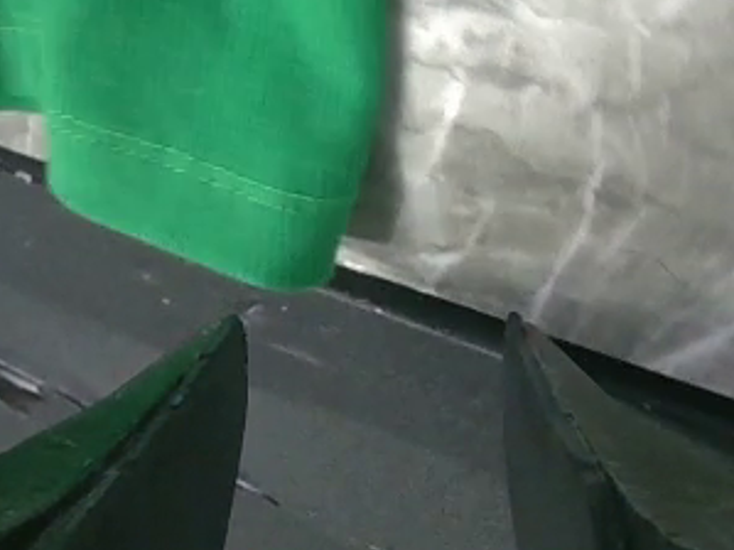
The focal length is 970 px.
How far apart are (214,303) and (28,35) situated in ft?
0.204

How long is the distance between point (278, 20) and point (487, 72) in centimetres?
3.2

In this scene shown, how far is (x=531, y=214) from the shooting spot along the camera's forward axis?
0.465 feet

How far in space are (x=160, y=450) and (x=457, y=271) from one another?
6.7cm

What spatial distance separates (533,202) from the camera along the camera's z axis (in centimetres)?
14.0

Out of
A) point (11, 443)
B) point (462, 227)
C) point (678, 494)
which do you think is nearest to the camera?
point (678, 494)

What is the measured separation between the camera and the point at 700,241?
0.419ft

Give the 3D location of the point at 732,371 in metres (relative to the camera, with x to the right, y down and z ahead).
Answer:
(0.052, 0.014, 0.135)

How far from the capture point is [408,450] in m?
0.185

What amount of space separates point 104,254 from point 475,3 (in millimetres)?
114

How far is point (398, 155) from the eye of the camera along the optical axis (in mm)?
151

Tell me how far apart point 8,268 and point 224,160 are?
4.50 inches

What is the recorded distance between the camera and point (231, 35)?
143 mm

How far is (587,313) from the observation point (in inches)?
5.73

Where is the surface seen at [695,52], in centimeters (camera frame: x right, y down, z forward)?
(4.0, -2.7, 11.4)

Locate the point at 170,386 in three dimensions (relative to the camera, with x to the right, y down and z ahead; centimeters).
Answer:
(-2.3, 1.3, 11.6)

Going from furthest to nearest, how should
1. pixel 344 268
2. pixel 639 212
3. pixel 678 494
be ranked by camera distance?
pixel 344 268, pixel 639 212, pixel 678 494

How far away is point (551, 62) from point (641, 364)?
0.048m

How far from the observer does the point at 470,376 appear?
165 mm

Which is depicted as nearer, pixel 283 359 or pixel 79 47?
pixel 79 47

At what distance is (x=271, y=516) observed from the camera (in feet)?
0.741

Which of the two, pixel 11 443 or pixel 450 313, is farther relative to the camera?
pixel 11 443
